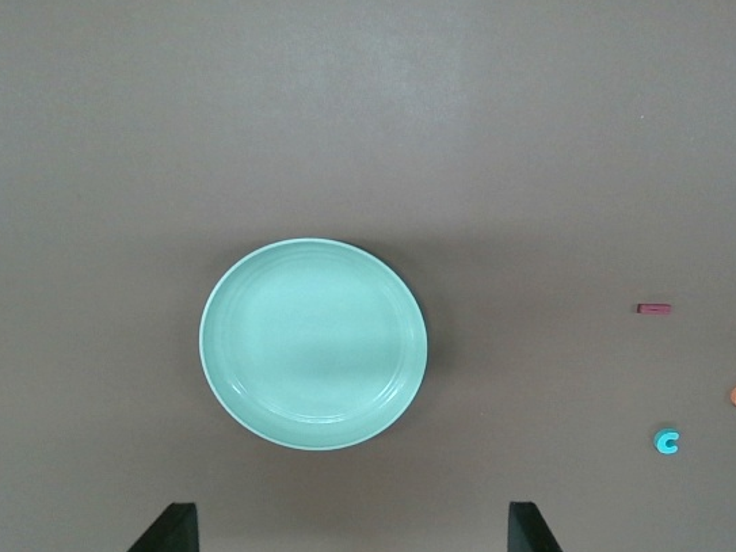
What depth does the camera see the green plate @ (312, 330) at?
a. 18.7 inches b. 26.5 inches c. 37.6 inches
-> a
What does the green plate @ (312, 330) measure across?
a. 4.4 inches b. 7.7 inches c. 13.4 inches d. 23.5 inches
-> b
